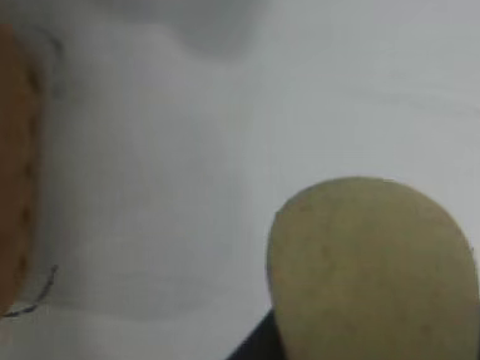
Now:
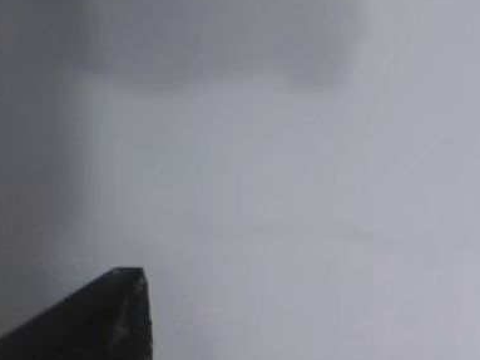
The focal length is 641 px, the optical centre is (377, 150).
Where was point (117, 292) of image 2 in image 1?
on the gripper
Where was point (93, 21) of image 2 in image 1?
out of view
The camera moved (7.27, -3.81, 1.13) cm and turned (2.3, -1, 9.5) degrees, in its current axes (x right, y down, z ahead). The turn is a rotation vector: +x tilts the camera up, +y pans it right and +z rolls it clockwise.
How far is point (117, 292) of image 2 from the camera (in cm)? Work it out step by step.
In image 1: it moves with the camera, so can't triangulate
Depth by eye ≈ 10.6 cm
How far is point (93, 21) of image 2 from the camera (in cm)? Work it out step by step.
In image 1: out of view, so can't triangulate
Depth by eye ≈ 28.6 cm
